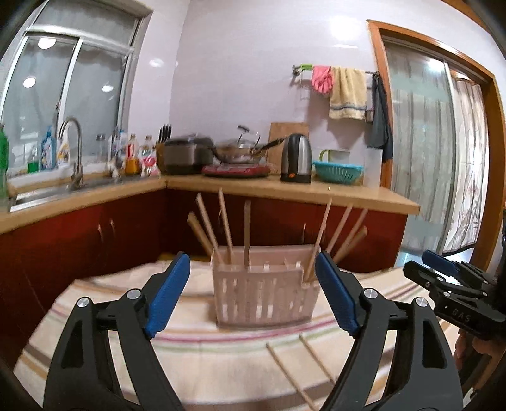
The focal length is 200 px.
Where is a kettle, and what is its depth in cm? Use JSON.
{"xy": [296, 161], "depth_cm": 82.4}
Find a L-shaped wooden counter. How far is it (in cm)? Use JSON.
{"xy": [316, 190], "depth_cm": 72.0}
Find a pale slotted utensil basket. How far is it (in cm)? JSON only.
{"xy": [262, 294], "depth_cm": 27.9}
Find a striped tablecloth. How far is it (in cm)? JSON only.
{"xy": [196, 357], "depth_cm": 23.0}
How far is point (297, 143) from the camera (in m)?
0.803
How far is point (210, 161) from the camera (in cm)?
112.7
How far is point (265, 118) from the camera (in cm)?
124.3
